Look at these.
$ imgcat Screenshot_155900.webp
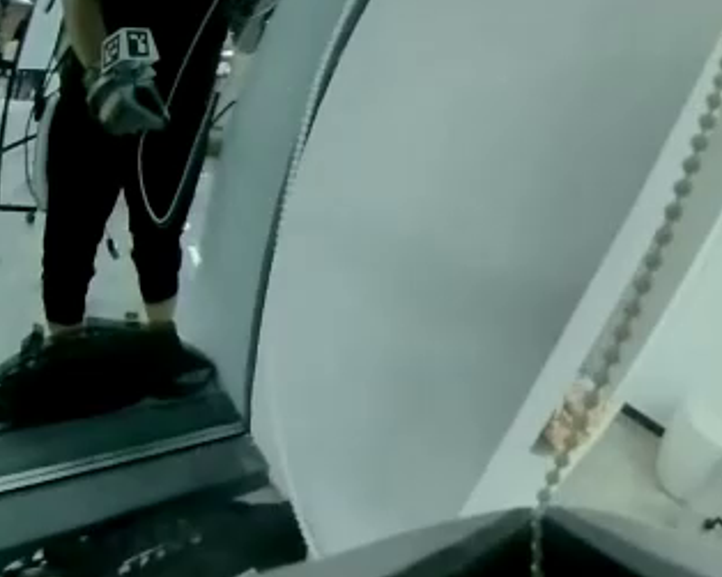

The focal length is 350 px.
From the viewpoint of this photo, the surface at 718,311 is 54.1 in away.
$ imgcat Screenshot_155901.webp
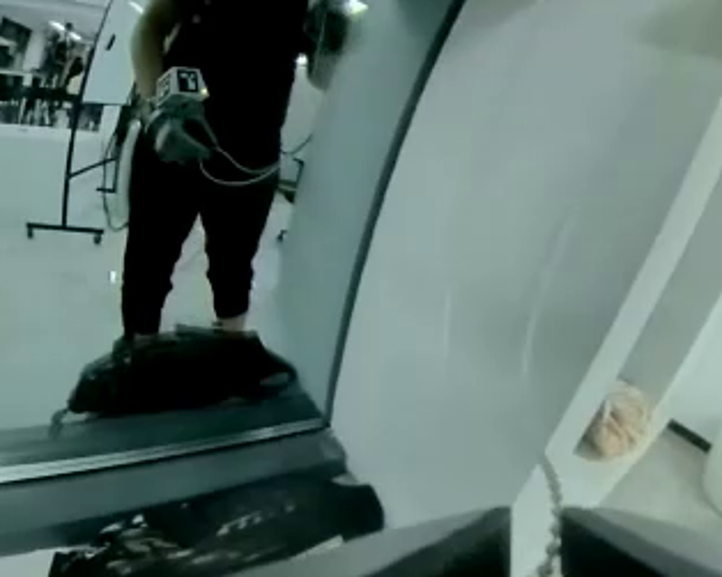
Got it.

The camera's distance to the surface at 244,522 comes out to 12.8 in.
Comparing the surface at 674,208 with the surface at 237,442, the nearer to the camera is the surface at 674,208.
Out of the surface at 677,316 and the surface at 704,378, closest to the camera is the surface at 677,316.
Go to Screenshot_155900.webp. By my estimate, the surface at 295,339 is 16.0 in from the camera.
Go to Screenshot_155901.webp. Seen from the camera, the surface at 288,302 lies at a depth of 30.5 in.
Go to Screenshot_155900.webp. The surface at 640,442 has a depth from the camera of 62.0 in.
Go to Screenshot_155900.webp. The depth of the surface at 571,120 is 6.6 in.
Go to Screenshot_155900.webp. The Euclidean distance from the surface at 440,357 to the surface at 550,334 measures 3.4 in.
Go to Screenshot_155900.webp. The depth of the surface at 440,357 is 9.4 in.
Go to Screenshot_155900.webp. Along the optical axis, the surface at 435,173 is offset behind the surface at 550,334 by 2.9 in.
